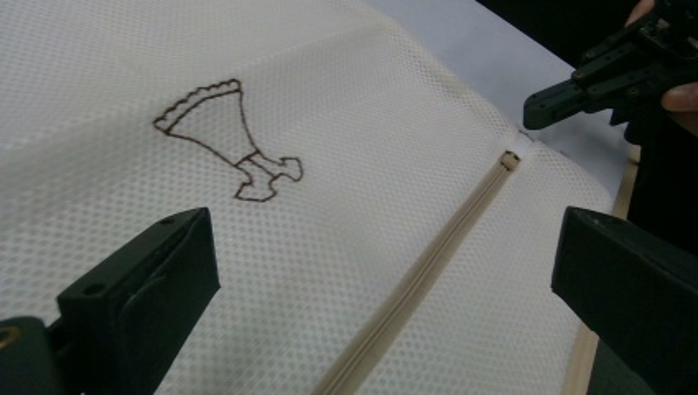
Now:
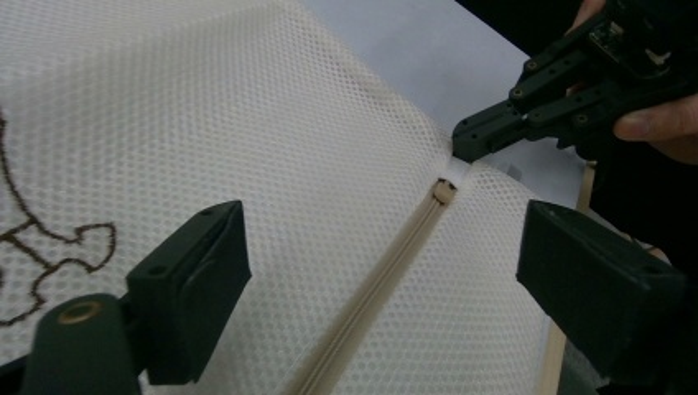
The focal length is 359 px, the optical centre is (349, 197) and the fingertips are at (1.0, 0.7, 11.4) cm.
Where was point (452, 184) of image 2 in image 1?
[517, 155]
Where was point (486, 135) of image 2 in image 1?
[552, 105]
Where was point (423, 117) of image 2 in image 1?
[492, 106]
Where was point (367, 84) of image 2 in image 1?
[448, 82]
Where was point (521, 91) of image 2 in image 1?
[581, 73]
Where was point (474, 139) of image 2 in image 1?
[543, 108]
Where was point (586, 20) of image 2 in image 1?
[638, 19]
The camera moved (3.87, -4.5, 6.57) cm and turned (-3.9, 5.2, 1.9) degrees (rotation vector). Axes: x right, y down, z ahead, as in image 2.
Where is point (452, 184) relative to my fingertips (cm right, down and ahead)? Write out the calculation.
Match in image 1: (517, 155)
Lens distortion: small
Corrected for the turn = (517, 155) rotated by (3.9, -5.2, -1.9) degrees = (479, 127)
Parallax in y = 127 − 184 = -57 px
Pixels from centre = 127 − 197 = -70 px
Depth = (focal length × move down − pixels from centre × move ahead) ÷ parallax = (359 × (-4.5) − (-70) × 6.57) ÷ (-57) = (-1615.5 − (-459.9)) ÷ (-57) = -1155.6 ÷ (-57) = 20.3 cm
Right of the camera = (x − centre x) × depth ÷ focal length = (452 − 349) × 20.3 ÷ 359 = 5.8 cm
Down from the camera = (y − centre y) × depth ÷ focal length = (184 − 197) × 20.3 ÷ 359 = -0.7 cm
From the fingertips = (right, down, depth) − fingertips = (5.8, -0.7, 20.3) − (1.0, 0.7, 11.4) = (4.8, -1.4, 8.9) cm
Between the fingers? no
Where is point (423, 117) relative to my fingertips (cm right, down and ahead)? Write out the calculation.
Match in image 1: (492, 106)
Lens distortion: small
Corrected for the turn = (492, 106) rotated by (3.9, -5.2, -1.9) degrees = (454, 79)
Parallax in y = 79 − 117 = -38 px
Pixels from centre = 79 − 197 = -118 px
Depth = (focal length × move down − pixels from centre × move ahead) ÷ parallax = (359 × (-4.5) − (-118) × 6.57) ÷ (-38) = (-1615.5 − (-775.26)) ÷ (-38) = -840.24 ÷ (-38) = 22.1 cm
Right of the camera = (x − centre x) × depth ÷ focal length = (423 − 349) × 22.1 ÷ 359 = 4.6 cm
Down from the camera = (y − centre y) × depth ÷ focal length = (117 − 197) × 22.1 ÷ 359 = -4.9 cm
From the fingertips = (right, down, depth) − fingertips = (4.6, -4.9, 22.1) − (1.0, 0.7, 11.4) = (3.6, -5.6, 10.7) cm
Between the fingers? no
